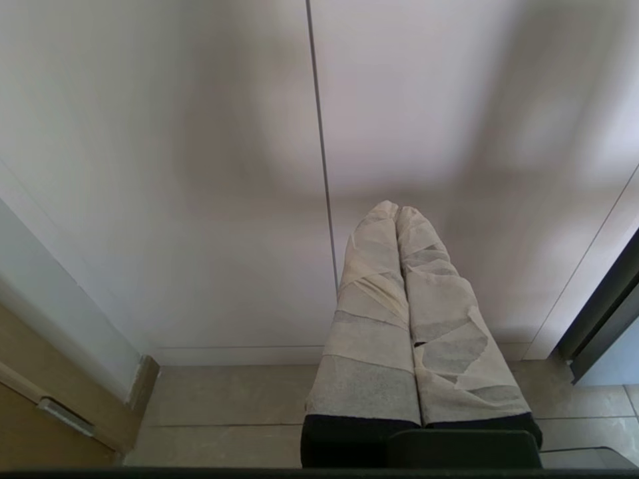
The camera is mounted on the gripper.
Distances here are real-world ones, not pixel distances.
Q1. distance from the spot at pixel 545,312 to the spot at pixel 492,180? A rough figure will do. Spell it out.
A1. forty-four centimetres

Q2. How far is the spot at pixel 94,195 from where the picture was taken? A rough figure will do. Spell it out.
A2. sixty-seven centimetres

Q3. Need the closer of the spot at pixel 492,180 and the spot at pixel 90,327 to the camera.
A3. the spot at pixel 492,180

